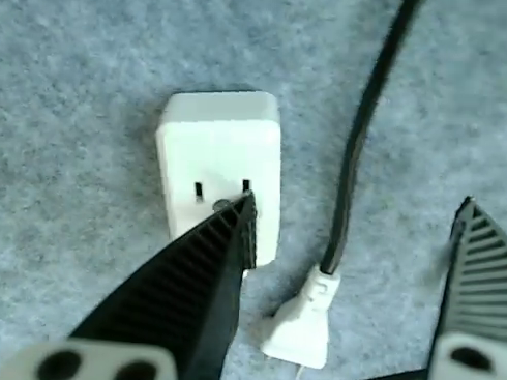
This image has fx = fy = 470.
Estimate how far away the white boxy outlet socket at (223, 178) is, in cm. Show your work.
Real size ≈ 3.2 cm
Edge pixels: (161, 178), (279, 178)
Size in the image = 279 − 161 = 118 px
Depth = focal length × real size ÷ size in the image = 470 × 3.2 ÷ 118 = 12.7 cm
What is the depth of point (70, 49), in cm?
12.3
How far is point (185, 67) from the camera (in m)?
0.12
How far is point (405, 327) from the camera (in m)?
0.17
